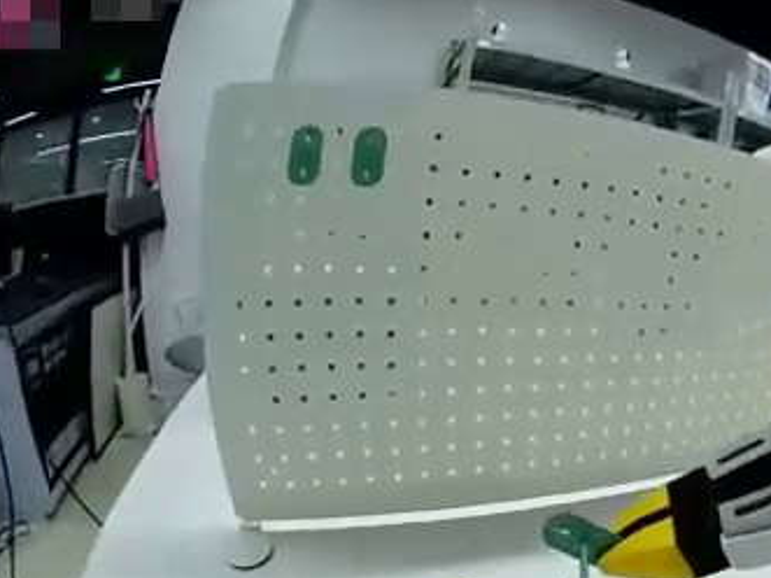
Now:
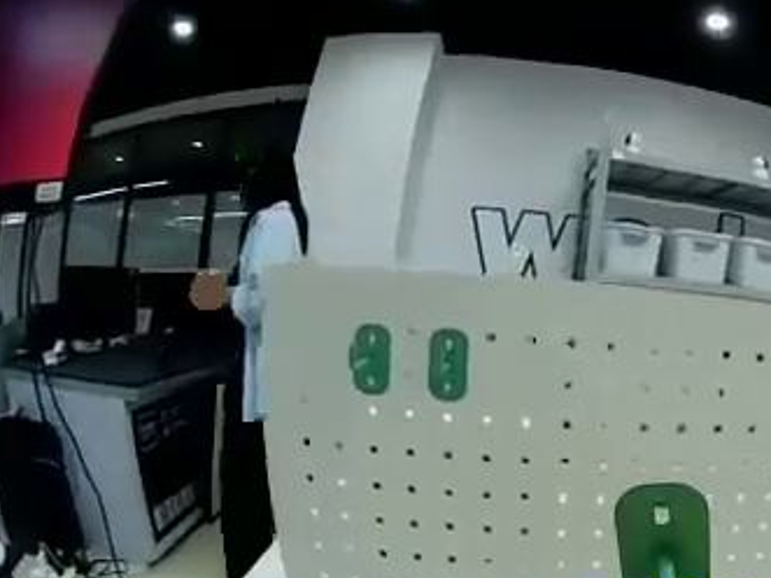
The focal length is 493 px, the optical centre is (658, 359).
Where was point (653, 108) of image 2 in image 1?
[523, 4]
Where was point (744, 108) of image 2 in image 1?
[613, 5]
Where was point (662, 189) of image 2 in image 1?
[526, 80]
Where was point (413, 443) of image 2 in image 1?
[334, 225]
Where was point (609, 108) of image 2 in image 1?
[479, 1]
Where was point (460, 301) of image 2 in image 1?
[384, 106]
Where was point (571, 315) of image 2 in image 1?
[471, 117]
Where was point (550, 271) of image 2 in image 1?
hidden
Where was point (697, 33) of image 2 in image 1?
out of view
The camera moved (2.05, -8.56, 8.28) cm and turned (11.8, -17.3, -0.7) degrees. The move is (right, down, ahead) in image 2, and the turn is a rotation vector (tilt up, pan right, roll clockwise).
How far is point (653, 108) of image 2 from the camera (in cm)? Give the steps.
Match in image 1: (523, 4)
Lens distortion: too large to triangulate
Estimated depth: about 271.4 cm
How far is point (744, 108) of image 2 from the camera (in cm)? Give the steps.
Match in image 1: (613, 5)
Lens distortion: too large to triangulate
Estimated depth: about 286.2 cm
